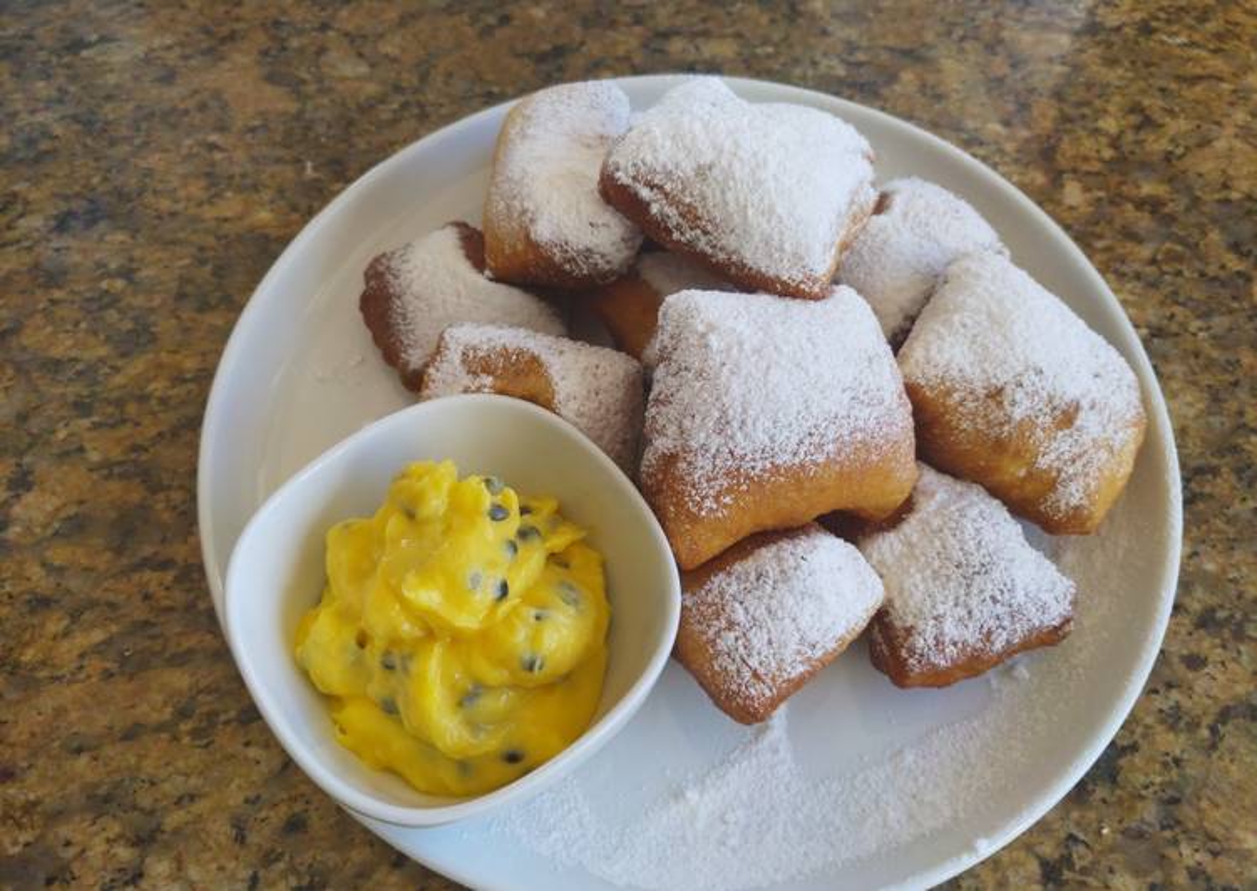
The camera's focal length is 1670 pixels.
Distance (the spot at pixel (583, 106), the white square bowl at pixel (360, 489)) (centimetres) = 15.3
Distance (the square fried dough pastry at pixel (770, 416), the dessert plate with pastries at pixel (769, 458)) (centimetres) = 1.1
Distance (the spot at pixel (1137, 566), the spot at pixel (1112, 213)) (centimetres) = 16.5
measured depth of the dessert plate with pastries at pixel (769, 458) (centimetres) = 42.8
